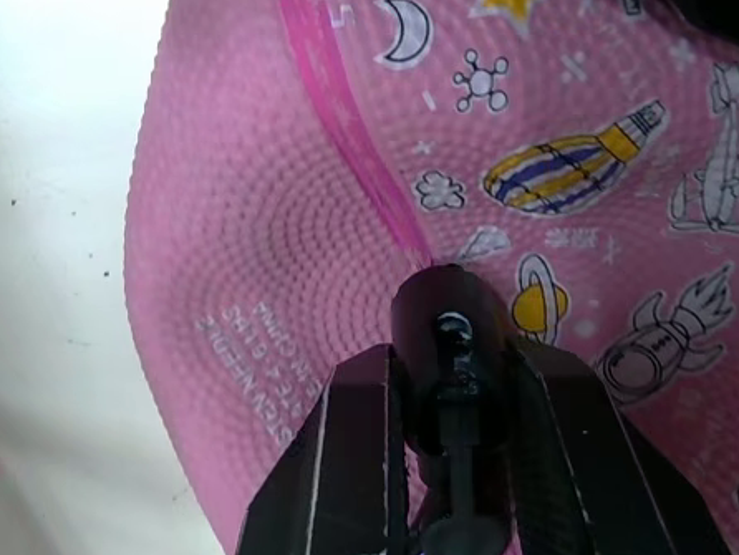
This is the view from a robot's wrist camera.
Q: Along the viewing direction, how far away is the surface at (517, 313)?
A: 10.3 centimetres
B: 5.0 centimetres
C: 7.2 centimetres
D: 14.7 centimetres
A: A
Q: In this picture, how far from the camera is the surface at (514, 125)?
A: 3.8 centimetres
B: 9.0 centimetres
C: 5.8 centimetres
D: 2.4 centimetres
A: B
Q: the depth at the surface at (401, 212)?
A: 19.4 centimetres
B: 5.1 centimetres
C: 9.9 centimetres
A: C
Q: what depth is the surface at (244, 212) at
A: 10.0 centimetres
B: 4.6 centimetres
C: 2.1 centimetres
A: A
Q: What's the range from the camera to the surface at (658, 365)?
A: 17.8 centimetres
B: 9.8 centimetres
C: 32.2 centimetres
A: B
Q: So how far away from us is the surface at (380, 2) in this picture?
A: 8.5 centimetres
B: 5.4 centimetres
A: A
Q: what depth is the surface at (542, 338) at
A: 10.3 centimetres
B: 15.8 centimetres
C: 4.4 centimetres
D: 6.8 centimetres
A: A
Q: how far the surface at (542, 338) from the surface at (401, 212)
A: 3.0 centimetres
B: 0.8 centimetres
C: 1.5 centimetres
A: A
